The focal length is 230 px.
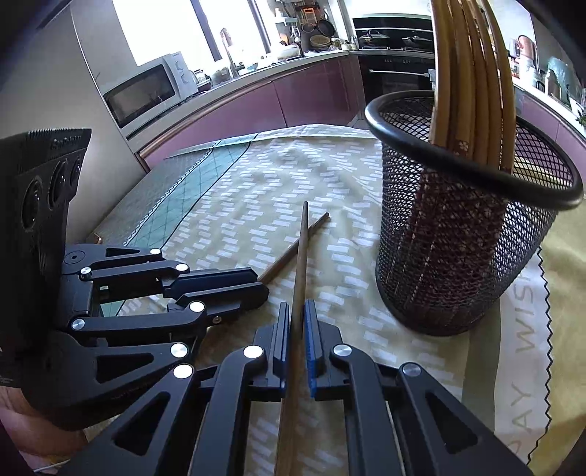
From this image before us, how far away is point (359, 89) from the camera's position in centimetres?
166.3

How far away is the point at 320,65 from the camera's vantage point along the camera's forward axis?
3.712 ft

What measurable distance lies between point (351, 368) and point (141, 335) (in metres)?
0.084

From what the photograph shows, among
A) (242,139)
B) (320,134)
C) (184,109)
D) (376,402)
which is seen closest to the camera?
(376,402)

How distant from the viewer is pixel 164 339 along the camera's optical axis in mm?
81

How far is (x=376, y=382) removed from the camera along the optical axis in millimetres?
59

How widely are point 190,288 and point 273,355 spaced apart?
0.065 m

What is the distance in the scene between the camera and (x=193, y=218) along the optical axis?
0.717 ft

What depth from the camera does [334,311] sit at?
121mm

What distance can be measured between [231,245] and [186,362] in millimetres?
114

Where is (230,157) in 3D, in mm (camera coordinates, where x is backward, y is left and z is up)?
(-292, 91, 137)

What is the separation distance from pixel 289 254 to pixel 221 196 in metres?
0.121

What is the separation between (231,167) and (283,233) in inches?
6.08

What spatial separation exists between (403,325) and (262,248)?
11.0 centimetres

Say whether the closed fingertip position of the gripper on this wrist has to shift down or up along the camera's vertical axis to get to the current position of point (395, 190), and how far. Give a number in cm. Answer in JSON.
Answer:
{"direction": "up", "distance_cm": 5.9}

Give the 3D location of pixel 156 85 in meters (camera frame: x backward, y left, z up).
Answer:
(-0.545, 0.517, 0.632)

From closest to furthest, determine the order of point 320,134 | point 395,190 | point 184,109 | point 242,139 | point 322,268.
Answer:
point 395,190 < point 322,268 < point 320,134 < point 242,139 < point 184,109

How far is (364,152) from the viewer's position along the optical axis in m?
0.213

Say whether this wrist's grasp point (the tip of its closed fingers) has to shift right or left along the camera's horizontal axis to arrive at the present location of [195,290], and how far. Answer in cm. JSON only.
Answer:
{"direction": "left", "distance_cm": 5.7}

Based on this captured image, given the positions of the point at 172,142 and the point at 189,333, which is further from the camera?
the point at 172,142

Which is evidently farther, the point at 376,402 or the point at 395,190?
the point at 395,190

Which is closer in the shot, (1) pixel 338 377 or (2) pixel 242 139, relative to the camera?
(1) pixel 338 377

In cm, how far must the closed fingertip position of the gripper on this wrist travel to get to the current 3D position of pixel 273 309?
1.4

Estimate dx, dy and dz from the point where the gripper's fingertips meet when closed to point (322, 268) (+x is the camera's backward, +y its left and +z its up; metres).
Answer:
(-0.011, -0.016, 0.027)

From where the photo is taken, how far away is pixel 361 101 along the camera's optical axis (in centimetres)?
176.2

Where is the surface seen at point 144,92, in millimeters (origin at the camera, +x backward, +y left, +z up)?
(-521, 546, 588)

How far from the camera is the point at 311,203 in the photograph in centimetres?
18.3
